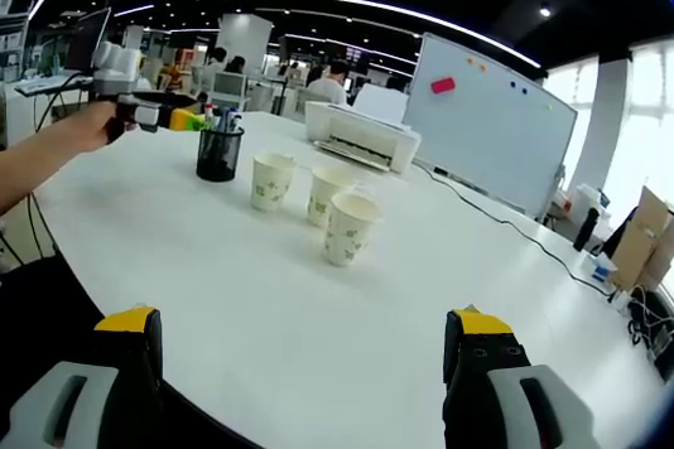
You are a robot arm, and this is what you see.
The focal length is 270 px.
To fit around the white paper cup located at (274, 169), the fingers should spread 2 inches.
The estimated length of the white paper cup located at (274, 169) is 4 inches.
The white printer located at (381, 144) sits 35 inches from the camera.
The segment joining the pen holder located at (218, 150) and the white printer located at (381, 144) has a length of 24 inches.
